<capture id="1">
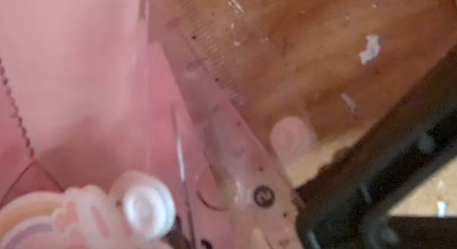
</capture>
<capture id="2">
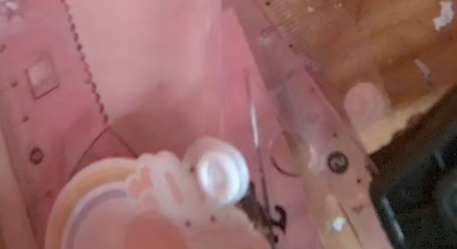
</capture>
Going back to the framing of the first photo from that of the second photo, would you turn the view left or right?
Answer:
right
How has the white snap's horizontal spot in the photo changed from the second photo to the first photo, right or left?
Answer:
left
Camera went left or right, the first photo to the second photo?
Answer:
left
